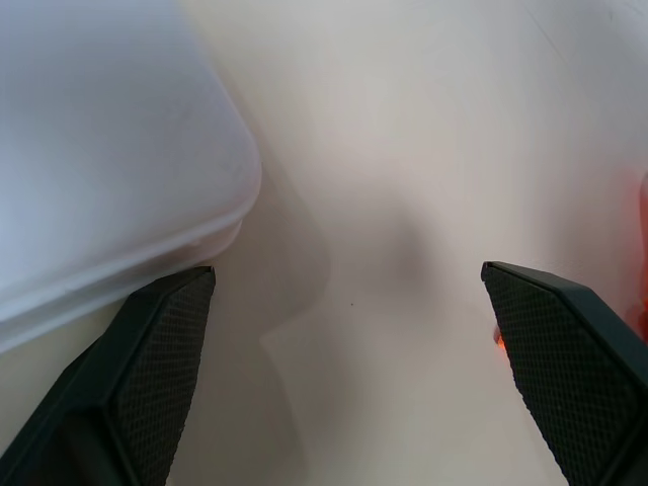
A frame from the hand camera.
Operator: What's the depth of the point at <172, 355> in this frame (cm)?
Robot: 7.1 centimetres
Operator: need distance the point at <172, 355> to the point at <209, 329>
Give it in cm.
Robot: 2.1 centimetres
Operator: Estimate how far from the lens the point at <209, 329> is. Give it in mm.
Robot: 92 millimetres
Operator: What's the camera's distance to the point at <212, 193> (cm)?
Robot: 8.6 centimetres
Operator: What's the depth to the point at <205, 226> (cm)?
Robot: 8.4 centimetres
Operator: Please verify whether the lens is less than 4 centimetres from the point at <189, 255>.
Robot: No
